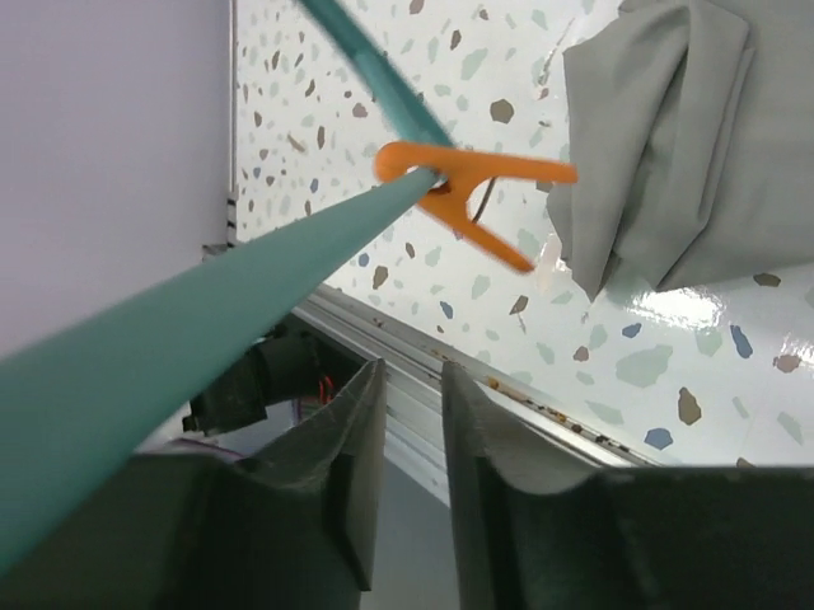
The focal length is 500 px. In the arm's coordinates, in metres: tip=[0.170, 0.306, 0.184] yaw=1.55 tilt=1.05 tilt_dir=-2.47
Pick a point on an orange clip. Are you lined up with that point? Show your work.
Orange clip: at (464, 168)
Going straight down, the gripper lands at: (658, 315)
Offset right in the image ≈ 0.026 m, ignoring height (the point only appears left of the landing spot because of the viewpoint)
Offset up in the image ≈ 0.057 m
Image right, in the arm's axes = (cos(yaw), sin(yaw)) = (cos(1.55), sin(1.55)) = (0.021, 1.000)
Image up, in the arm's axes = (-sin(yaw), cos(yaw)) = (-1.000, 0.021)
Move = offset right × image right + offset up × image up = 0.026 × (0.021, 1.000) + 0.057 × (-1.000, 0.021) = (-0.056, 0.027) m
New position = tip + move = (0.170, 0.306) + (-0.056, 0.027) = (0.114, 0.333) m
Distance to move = √((-0.056)² + 0.027²) = 0.062 m
Lined up (within 0.02 m)? 0.062 ≥ 0.02, so no
